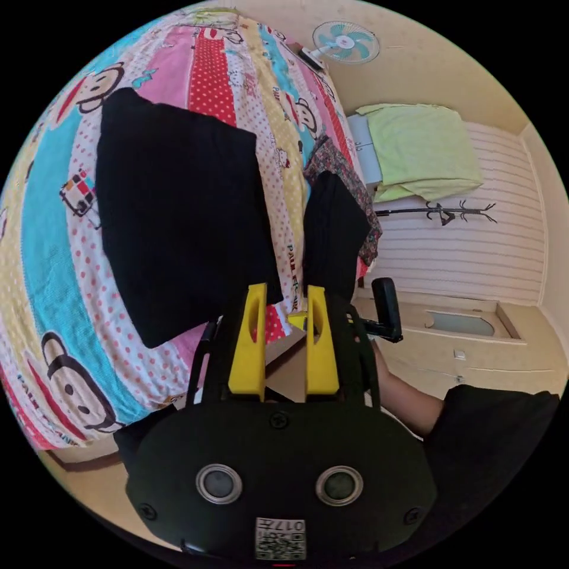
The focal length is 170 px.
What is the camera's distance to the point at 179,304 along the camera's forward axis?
0.688 ft

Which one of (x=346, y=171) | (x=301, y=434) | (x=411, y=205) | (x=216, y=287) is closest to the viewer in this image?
(x=301, y=434)

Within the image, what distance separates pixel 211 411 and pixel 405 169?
218.6 cm

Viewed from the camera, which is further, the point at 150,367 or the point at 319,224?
the point at 319,224

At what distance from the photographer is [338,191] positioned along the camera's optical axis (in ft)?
1.570

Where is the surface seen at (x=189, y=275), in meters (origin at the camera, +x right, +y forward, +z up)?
(-0.142, 0.220, 0.022)

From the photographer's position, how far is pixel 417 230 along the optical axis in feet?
5.770

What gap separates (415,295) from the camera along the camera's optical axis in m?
2.195

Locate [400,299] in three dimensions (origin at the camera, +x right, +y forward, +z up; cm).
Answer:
(185.5, 236.4, -13.8)

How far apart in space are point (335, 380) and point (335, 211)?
1.714 feet

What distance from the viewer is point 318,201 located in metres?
0.463

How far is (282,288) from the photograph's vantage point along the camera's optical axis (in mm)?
408

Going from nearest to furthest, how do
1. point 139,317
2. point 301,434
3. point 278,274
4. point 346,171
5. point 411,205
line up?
point 301,434 → point 139,317 → point 278,274 → point 346,171 → point 411,205

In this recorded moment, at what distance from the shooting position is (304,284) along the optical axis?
480mm

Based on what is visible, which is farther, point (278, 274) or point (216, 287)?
point (278, 274)

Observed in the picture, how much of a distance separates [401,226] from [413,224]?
0.564 feet

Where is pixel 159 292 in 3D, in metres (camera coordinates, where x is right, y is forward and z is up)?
(-0.171, 0.187, -0.003)

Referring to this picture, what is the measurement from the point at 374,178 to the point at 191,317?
2.087 m

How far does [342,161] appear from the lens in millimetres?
578

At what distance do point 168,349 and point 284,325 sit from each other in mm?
265

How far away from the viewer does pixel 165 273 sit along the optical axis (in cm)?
19.2

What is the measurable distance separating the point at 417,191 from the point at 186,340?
234.1cm

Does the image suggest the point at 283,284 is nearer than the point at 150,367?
No
